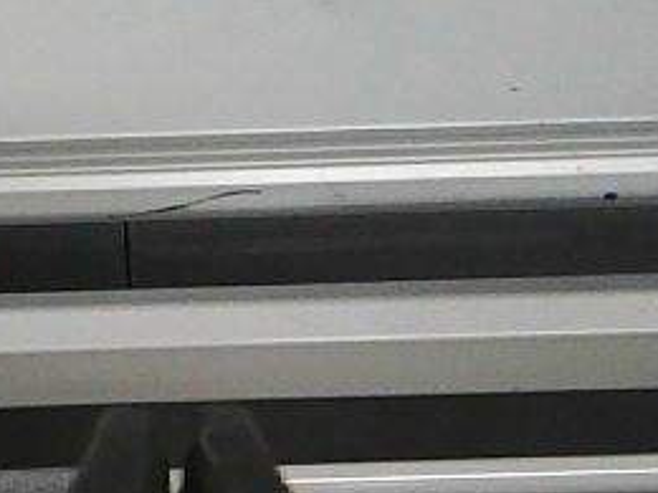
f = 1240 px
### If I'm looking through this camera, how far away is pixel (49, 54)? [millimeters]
It's about 243 mm away.

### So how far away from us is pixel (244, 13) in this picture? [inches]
Approximately 9.6 in.

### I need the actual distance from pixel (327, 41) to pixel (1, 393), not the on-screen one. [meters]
0.118 m

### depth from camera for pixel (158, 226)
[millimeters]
The camera is 273 mm from pixel (158, 226).

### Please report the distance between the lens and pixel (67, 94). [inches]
9.8 in, roughly.

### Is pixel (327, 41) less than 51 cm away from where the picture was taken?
yes

